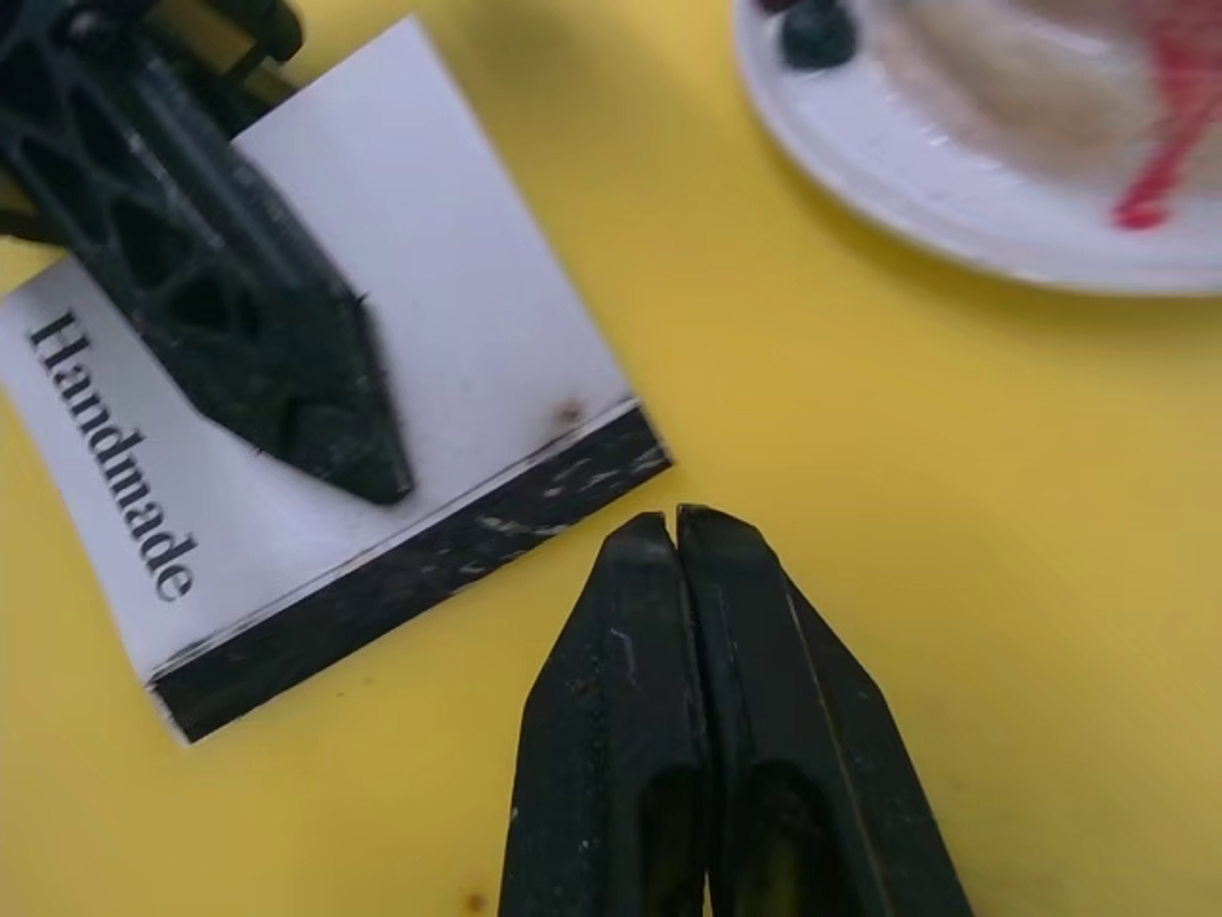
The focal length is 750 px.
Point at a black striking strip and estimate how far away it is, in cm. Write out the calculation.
Location: (218, 686)
Edge pixels: (170, 712), (656, 439)
Apparent size = sqrt((656 - 170)**2 + (712 - 439)**2) = 557 px
Physical size ~ 8.2 cm
Depth = focal length * physical size / apparent size = 750 * 8.2 / 557 = 11.0 cm
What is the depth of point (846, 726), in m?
0.063
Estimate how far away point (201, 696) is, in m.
0.107
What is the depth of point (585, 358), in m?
0.110
